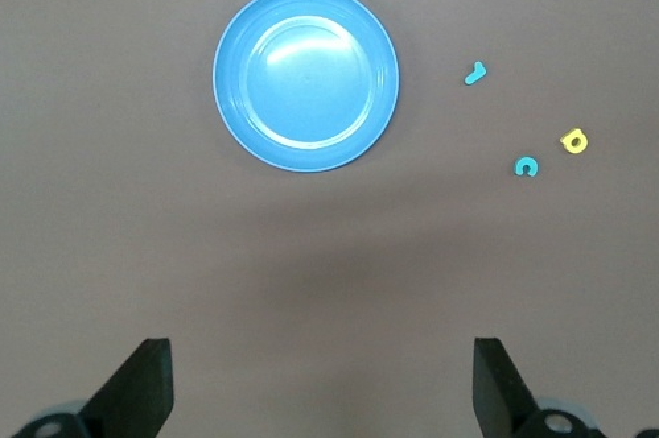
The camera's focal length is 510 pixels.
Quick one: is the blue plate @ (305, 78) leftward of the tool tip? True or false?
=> true
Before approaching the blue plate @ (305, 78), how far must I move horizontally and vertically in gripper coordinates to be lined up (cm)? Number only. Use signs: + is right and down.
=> -4.6, -11.2
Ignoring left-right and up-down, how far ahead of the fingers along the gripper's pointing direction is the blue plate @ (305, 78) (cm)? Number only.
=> 40.8
